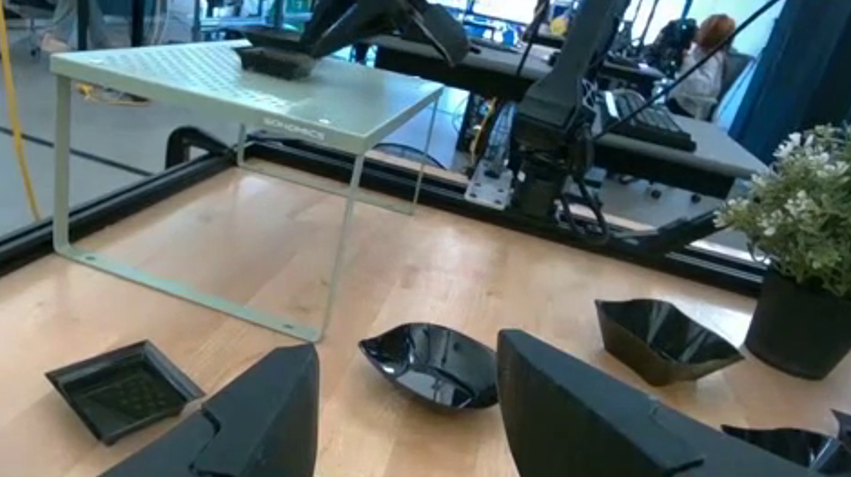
### TCP to the stand at <253, 95>, side/vertical/depth components?
3.0 in to the left, 0.7 in up, 12.4 in forward

